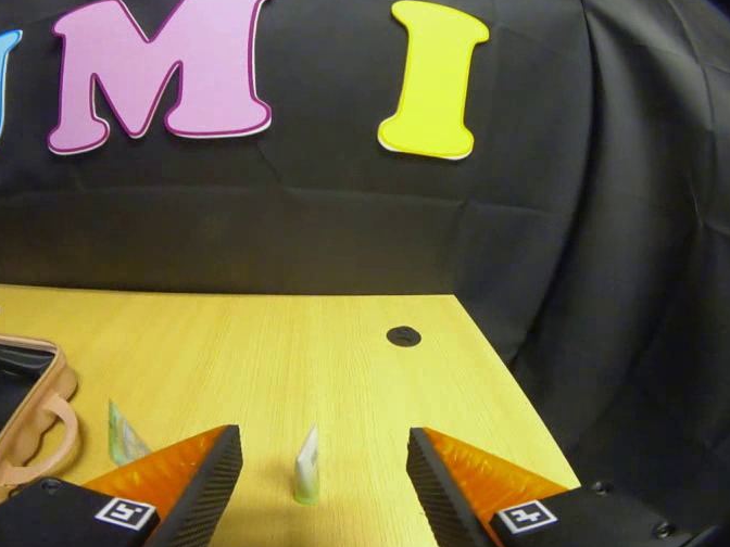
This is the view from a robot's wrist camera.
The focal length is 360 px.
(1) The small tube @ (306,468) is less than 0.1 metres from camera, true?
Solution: no
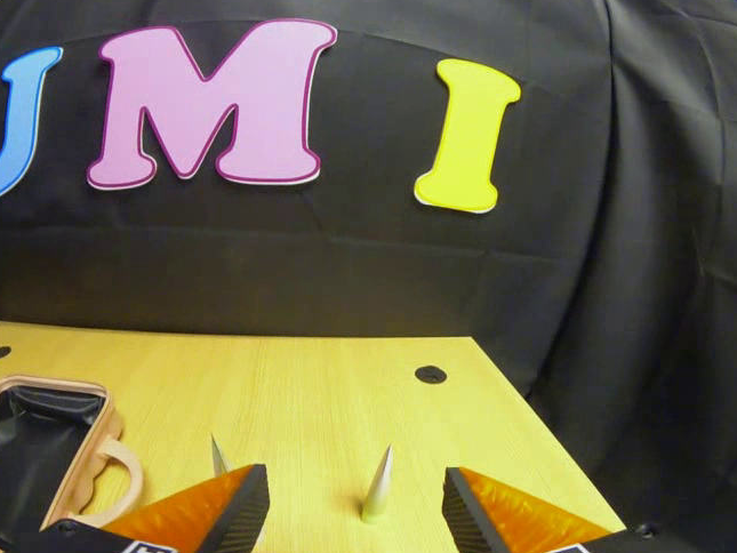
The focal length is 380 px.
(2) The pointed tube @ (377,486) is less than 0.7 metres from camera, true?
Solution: yes
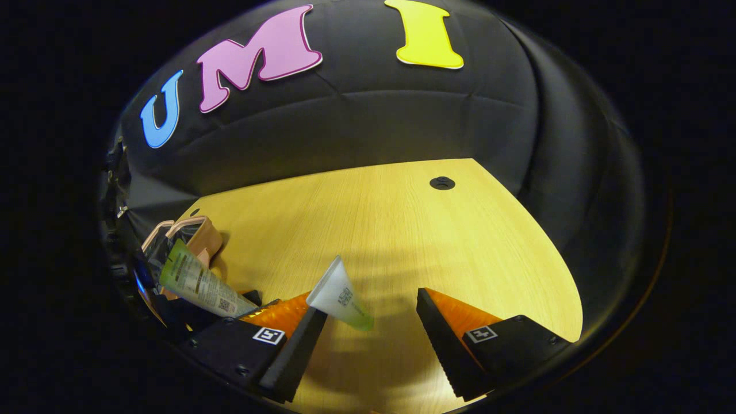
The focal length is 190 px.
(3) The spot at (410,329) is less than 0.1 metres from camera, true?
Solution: no
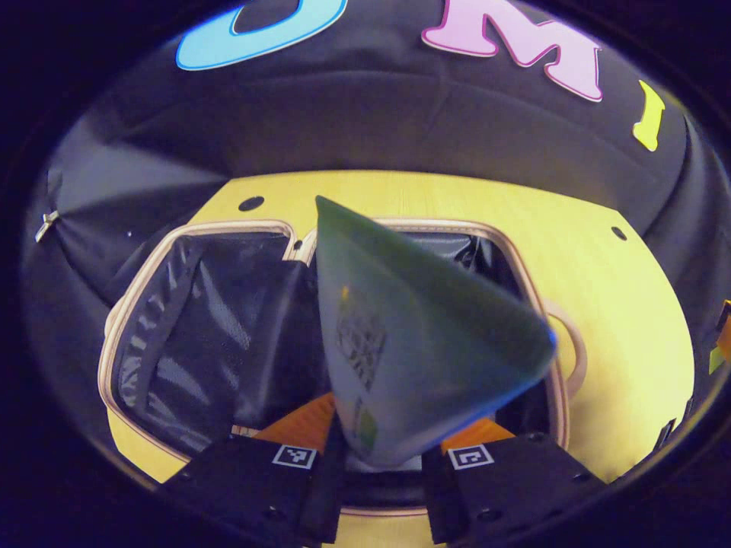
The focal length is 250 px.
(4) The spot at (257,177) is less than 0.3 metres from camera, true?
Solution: no
